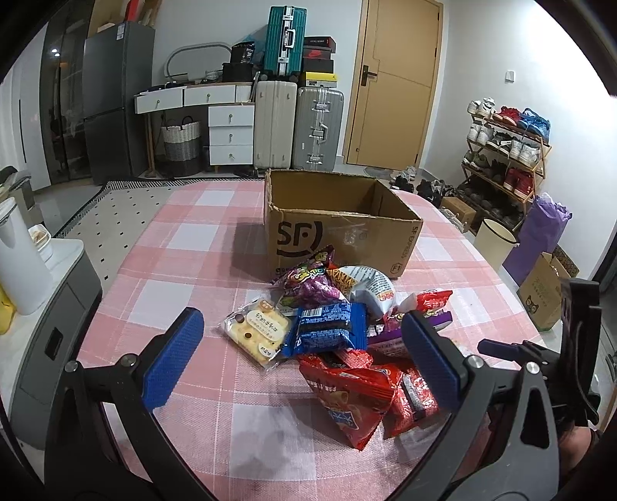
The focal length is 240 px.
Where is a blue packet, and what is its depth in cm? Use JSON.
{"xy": [328, 327], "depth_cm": 24.2}
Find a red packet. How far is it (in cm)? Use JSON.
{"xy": [356, 397], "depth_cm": 16.3}
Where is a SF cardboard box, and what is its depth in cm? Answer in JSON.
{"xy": [311, 211], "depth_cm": 30.8}
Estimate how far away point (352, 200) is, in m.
0.501
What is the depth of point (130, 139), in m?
1.742
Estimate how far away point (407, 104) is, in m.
2.496
